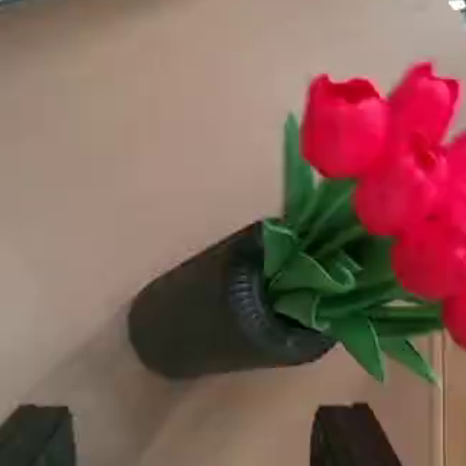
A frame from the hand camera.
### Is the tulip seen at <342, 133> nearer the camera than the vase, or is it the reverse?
the tulip

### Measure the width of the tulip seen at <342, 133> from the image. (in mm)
33 mm

